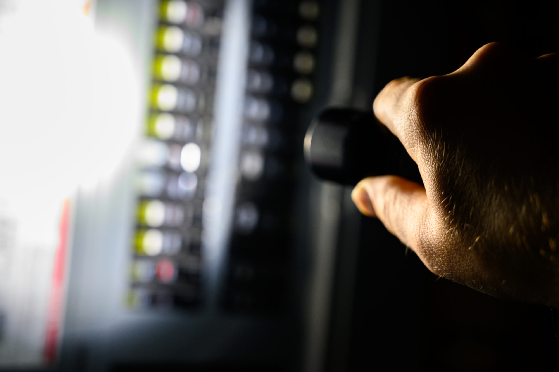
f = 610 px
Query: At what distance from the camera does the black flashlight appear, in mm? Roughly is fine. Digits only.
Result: 274
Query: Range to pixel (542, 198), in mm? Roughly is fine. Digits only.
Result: 216
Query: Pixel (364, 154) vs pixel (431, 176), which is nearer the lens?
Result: pixel (431, 176)
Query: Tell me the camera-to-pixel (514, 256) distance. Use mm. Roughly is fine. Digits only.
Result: 224
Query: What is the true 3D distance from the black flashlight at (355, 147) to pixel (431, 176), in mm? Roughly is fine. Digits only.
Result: 48
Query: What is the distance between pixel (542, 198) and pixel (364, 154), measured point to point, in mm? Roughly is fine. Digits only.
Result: 82
